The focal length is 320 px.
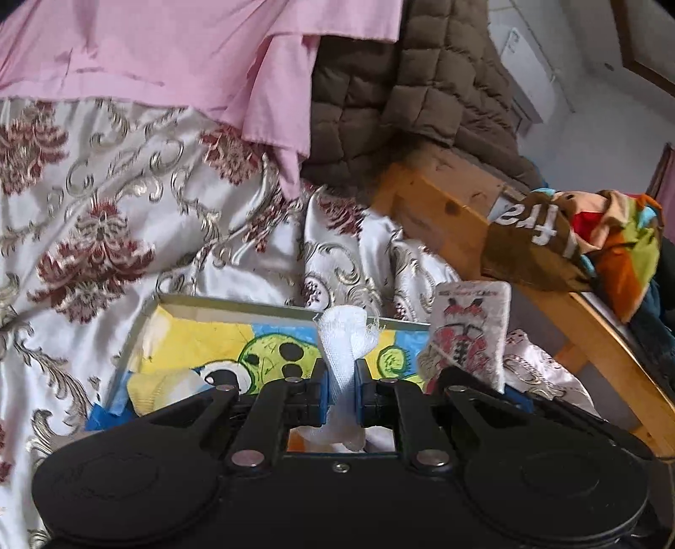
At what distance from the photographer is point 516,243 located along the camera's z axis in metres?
0.404

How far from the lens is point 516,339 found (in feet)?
1.277

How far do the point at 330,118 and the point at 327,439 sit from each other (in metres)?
0.576

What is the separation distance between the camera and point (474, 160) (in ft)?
1.843

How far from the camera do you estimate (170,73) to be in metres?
0.493

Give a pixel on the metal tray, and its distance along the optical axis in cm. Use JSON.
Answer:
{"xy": [236, 305], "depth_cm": 31.2}

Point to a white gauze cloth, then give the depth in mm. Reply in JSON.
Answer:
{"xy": [345, 338], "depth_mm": 143}

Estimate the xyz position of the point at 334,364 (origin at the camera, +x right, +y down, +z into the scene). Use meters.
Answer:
(-0.003, 0.031, 0.132)

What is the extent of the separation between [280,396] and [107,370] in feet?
0.857

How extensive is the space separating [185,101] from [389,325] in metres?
0.560

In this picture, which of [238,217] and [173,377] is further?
[238,217]

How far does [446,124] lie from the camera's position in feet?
1.475

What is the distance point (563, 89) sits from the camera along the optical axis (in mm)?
1599

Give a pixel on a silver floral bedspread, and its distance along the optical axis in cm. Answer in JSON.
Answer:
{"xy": [106, 220], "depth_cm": 29.2}

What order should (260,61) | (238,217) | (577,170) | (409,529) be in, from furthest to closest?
(577,170) > (260,61) > (238,217) > (409,529)

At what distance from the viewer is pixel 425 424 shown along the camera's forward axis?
73 millimetres

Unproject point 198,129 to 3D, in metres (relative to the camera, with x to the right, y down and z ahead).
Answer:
(-0.223, -0.251, 0.408)

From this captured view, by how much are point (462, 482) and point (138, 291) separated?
1.254 ft

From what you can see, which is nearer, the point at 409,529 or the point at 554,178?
the point at 409,529

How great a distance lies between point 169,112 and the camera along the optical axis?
16.18 inches
